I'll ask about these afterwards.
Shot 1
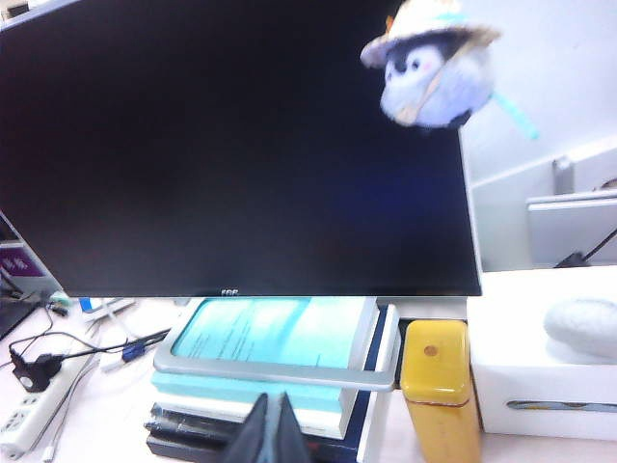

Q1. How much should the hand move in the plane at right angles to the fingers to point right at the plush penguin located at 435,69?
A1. right 6.7 centimeters; up 3.4 centimeters

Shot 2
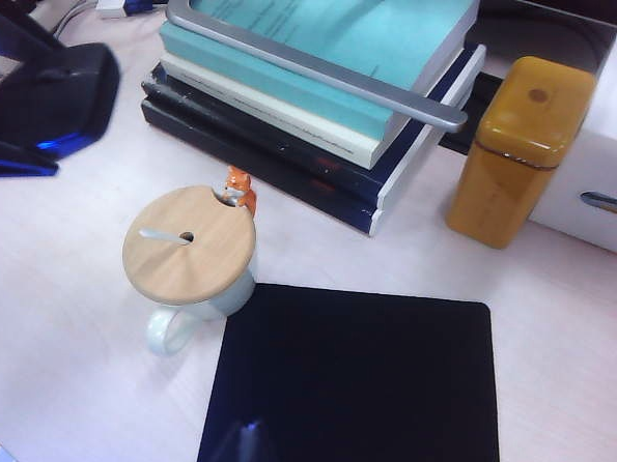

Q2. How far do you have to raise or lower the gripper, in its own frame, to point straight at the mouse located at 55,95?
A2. up 2.7 centimeters

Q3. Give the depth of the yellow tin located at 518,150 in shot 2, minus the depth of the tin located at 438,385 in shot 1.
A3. -6.3 centimeters

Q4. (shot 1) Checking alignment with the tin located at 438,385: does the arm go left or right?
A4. right

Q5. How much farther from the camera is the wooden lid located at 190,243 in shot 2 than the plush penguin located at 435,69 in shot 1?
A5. 13.8 centimeters

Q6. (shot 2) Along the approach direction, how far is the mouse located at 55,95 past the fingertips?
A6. about 15.9 centimeters

